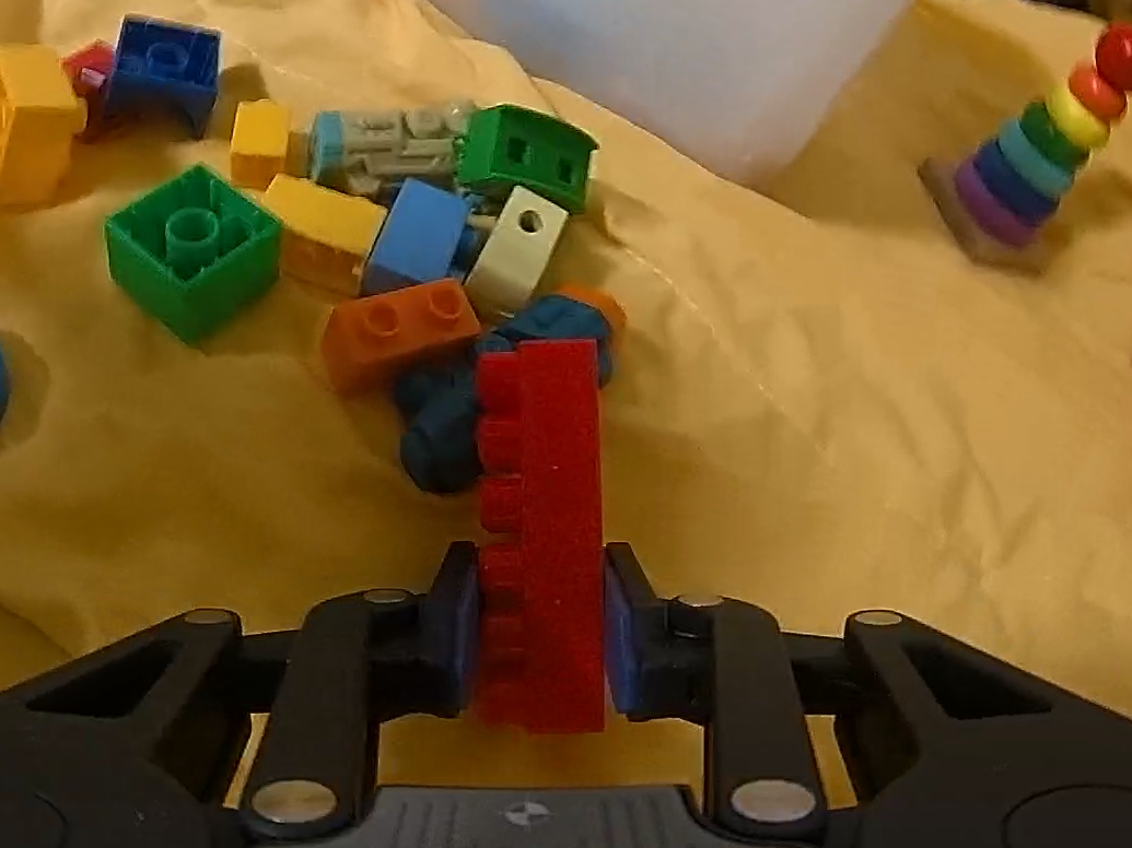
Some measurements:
Q: Which side border of the image, left or right, has less space between it and the orange brick at pixel column 396, row 333?
A: left
Q: Would the orange brick at pixel column 396, row 333 be cut away before the middle if you cropped the photo bit by bit from its right side?
A: no
